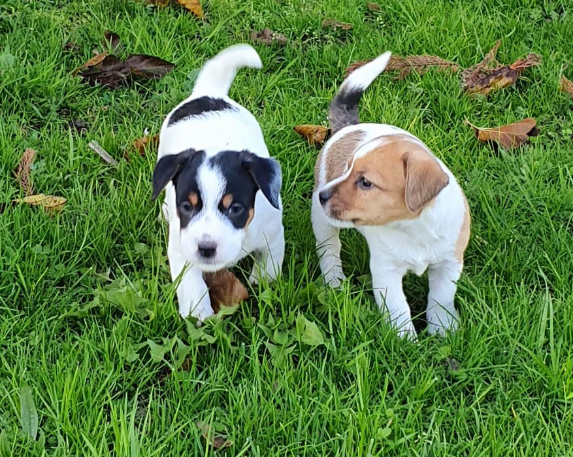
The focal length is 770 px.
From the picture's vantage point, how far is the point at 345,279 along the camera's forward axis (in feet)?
11.0

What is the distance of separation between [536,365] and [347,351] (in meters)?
0.73

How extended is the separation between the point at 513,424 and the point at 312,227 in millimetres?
1372

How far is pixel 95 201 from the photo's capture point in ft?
12.5

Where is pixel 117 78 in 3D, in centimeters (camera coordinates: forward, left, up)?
(468, 103, 91)

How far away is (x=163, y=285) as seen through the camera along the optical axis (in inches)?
129

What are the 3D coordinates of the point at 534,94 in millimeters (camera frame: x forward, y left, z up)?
(4675, -1522, 823)

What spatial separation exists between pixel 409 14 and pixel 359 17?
1.11 ft

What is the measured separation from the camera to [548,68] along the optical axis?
15.8 ft

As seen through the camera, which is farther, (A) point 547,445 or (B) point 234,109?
(B) point 234,109

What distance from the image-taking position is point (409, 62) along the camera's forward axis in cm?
477

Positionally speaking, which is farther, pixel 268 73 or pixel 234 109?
pixel 268 73

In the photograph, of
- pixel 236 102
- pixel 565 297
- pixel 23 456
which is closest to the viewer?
pixel 23 456

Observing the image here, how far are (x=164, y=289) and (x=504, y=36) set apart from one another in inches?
122

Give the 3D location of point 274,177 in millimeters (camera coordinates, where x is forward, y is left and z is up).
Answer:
(3096, 50, 206)

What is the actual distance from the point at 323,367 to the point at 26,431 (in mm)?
1070

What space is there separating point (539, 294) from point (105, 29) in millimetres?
3190

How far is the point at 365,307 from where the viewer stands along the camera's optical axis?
127 inches

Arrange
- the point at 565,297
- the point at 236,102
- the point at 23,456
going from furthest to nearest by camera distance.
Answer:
the point at 236,102, the point at 565,297, the point at 23,456

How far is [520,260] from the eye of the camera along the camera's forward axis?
3.53 metres

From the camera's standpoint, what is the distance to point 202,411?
2772mm

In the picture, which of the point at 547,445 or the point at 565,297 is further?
the point at 565,297

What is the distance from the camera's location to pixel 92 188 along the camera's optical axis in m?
3.89
